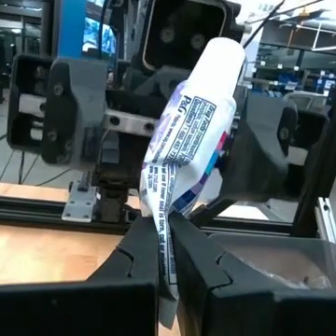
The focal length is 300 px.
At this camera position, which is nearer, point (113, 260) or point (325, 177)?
point (113, 260)

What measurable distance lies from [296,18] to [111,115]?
16.712 feet

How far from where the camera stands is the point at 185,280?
0.08m

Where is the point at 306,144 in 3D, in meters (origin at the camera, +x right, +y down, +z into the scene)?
(0.082, -0.014, 0.191)

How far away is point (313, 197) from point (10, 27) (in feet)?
16.31

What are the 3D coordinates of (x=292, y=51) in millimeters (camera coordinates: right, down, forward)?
(1768, -1665, 4541)

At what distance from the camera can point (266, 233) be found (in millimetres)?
594

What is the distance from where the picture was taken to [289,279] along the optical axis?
0.42m

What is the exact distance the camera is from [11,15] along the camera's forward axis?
4207 mm

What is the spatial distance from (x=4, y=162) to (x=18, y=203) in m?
2.87

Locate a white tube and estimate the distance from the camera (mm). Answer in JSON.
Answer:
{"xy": [193, 140], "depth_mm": 112}

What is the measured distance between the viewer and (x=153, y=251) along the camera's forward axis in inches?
2.89

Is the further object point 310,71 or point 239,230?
point 310,71

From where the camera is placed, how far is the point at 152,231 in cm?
8.8

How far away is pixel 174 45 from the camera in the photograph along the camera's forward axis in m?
0.19

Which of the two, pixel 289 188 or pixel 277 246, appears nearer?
pixel 289 188

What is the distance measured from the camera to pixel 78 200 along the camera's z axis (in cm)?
56.1

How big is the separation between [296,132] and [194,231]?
5.18 inches
